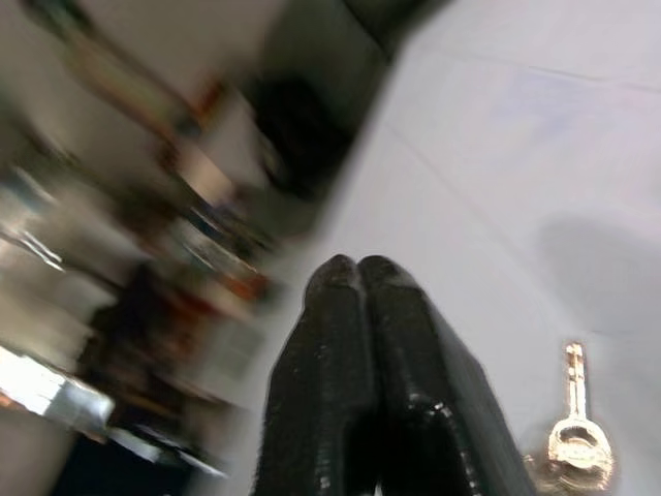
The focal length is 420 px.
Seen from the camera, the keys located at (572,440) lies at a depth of 16.1 cm.
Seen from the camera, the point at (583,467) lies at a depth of 15.4 cm.
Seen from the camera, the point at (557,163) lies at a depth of 26.8 cm.
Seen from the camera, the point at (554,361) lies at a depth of 18.7 cm.
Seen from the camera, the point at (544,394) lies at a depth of 18.1 cm.
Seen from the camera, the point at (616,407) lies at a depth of 15.6 cm.
